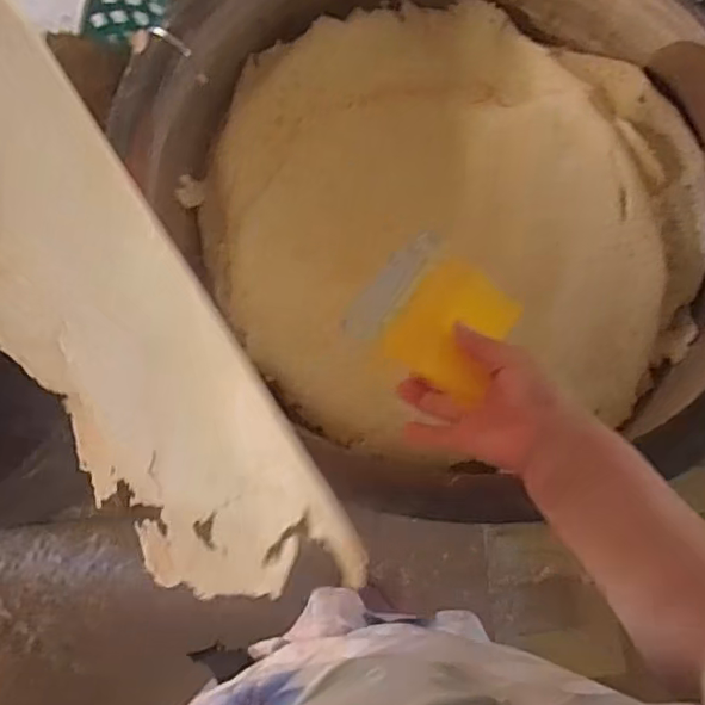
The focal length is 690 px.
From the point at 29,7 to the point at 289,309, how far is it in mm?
1038

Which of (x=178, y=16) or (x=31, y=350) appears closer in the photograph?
(x=31, y=350)

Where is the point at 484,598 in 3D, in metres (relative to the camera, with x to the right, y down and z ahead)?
(0.249, 0.460, 1.297)

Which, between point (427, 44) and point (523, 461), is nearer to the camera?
point (523, 461)

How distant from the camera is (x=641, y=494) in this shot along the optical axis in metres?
0.420

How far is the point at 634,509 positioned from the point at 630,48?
0.639m

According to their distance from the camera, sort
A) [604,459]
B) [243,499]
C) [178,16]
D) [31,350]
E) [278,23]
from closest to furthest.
[31,350]
[243,499]
[604,459]
[178,16]
[278,23]

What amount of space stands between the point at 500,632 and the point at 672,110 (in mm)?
943

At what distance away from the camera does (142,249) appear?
254 millimetres

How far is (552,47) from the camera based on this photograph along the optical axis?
86.9 centimetres

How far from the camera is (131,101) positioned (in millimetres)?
705

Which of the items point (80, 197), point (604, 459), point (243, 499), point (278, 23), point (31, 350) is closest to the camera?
point (31, 350)

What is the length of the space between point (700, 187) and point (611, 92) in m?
0.156

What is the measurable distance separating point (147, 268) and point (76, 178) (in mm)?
39

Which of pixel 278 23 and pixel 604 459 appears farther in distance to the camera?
pixel 278 23

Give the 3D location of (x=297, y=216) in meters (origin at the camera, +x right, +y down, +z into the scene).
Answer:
(-0.064, -0.159, 0.809)

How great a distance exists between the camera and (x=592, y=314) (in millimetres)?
759

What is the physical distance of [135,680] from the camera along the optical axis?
1.289 metres

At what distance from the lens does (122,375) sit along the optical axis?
0.760 ft

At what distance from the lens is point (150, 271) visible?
25.4 centimetres

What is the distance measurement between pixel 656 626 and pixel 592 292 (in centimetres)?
43.3

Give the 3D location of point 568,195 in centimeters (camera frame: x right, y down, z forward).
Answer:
(25.1, -18.3, 79.4)

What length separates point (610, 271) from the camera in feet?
2.515
